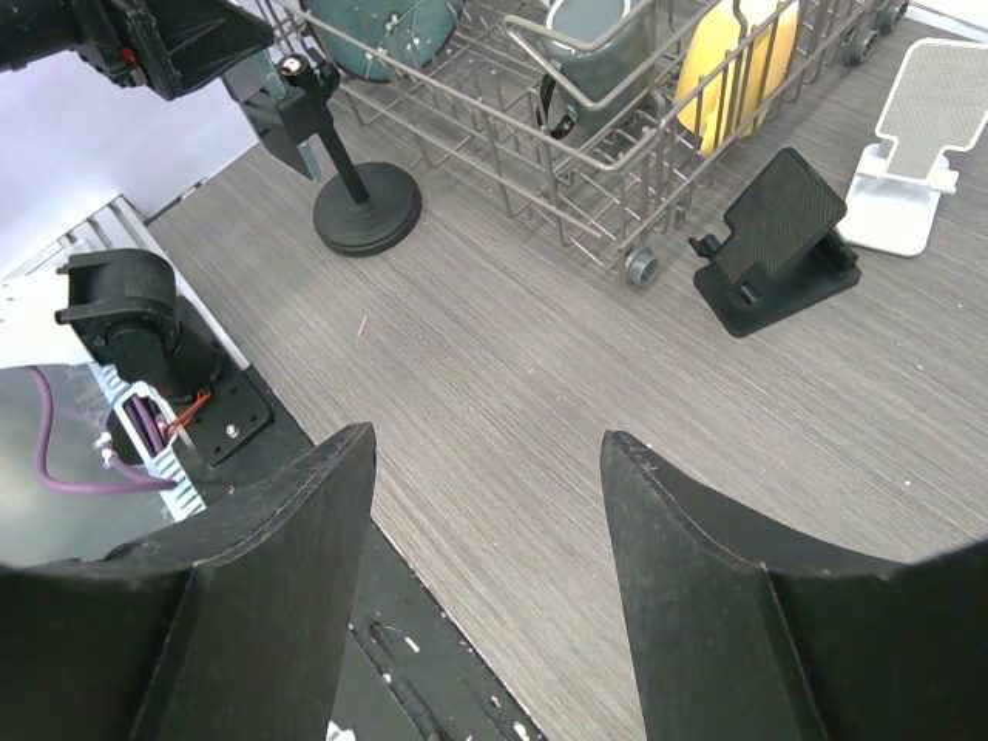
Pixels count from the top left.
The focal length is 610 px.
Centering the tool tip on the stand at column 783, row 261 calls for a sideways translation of 199 mm right.
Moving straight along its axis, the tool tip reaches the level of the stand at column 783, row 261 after 241 mm.
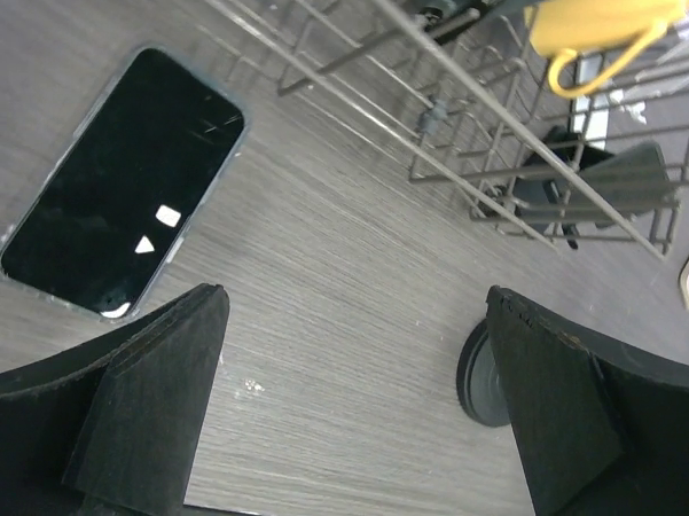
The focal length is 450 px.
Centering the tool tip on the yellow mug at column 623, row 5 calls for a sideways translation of 187 mm right.
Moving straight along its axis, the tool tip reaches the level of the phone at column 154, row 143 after 125 mm.
